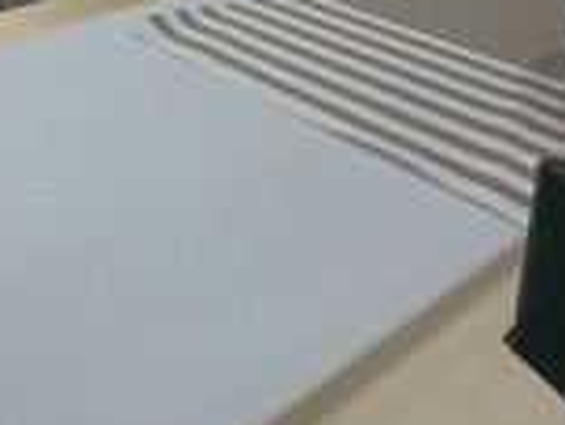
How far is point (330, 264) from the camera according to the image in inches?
13.07

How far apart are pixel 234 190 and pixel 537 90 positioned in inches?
8.47

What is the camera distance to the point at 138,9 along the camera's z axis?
544 millimetres

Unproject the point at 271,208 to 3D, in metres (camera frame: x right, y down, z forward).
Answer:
(-0.006, -0.002, 0.360)

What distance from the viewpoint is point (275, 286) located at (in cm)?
31.8

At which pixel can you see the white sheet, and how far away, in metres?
(116, 242), 0.328 metres

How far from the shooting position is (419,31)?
0.553 meters

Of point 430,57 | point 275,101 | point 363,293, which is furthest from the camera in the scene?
point 430,57

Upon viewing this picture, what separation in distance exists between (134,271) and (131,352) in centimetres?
4.4

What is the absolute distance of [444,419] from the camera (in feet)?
0.884

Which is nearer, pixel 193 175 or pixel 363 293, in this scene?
pixel 363 293

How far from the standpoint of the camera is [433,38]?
54.7 cm

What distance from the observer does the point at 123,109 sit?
1.393 ft

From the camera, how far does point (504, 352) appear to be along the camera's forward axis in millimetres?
297

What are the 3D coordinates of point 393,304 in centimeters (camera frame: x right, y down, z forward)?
(4.0, 3.4, 31.7)

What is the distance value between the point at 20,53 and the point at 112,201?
0.559 feet

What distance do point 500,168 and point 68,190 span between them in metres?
0.208

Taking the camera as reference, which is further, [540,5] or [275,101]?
[540,5]
